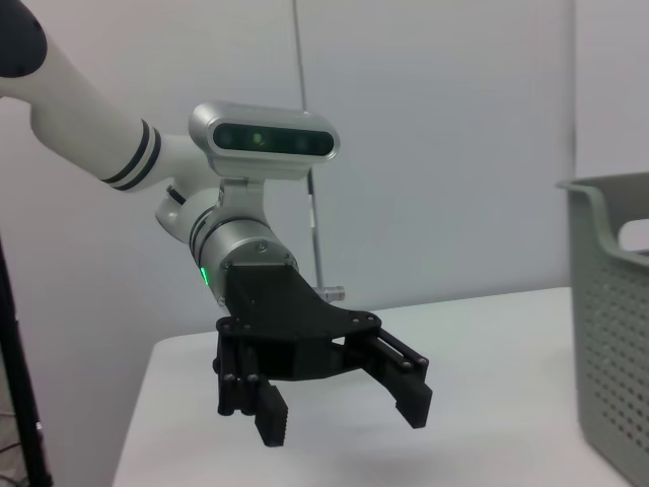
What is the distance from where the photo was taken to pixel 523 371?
2.022 ft

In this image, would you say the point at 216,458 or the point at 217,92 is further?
the point at 217,92

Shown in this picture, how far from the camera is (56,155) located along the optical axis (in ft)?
2.521

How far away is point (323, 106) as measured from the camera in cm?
80.6

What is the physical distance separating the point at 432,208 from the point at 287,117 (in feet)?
1.536

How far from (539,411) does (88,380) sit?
1.950 feet

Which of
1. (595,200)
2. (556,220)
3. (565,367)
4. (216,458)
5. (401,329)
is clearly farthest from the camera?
(556,220)

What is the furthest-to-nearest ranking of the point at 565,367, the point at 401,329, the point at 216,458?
the point at 401,329 → the point at 565,367 → the point at 216,458

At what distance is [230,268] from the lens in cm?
42.6

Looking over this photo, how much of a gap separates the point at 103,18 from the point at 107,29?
13 millimetres

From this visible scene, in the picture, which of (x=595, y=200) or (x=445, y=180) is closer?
(x=595, y=200)

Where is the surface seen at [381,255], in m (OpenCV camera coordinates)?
(0.072, 0.014, 0.860)

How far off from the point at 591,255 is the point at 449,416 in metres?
0.201

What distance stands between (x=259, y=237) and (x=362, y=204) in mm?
417

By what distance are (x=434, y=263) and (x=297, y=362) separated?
0.553 metres

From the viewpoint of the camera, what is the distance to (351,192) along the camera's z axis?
2.739 feet

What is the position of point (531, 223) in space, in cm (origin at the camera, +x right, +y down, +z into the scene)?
(28.8, -3.1, 88.3)

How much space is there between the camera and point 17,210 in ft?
2.558

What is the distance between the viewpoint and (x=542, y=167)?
0.867 metres

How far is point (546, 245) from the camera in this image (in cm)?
89.3

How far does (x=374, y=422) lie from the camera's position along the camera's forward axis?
21.18 inches

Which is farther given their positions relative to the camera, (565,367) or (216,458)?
(565,367)

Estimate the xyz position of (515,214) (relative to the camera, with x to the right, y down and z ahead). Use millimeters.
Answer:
(263, -44, 876)
